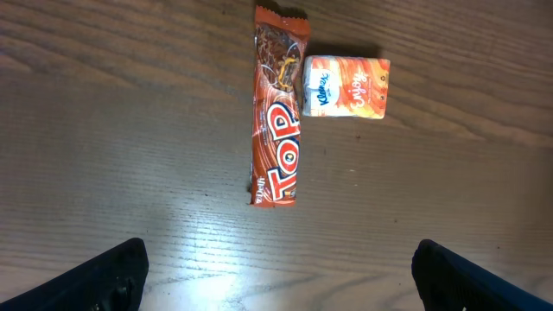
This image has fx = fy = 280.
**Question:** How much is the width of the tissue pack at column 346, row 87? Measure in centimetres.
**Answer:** 5.0 cm

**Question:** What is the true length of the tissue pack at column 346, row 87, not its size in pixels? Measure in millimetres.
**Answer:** 75 mm

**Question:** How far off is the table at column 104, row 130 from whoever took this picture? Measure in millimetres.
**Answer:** 242 mm

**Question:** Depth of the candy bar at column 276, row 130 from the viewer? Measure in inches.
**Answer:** 9.8 in

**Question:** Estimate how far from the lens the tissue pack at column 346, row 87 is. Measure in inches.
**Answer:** 9.5 in

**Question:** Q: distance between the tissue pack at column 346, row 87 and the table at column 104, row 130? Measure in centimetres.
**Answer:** 21.2 cm

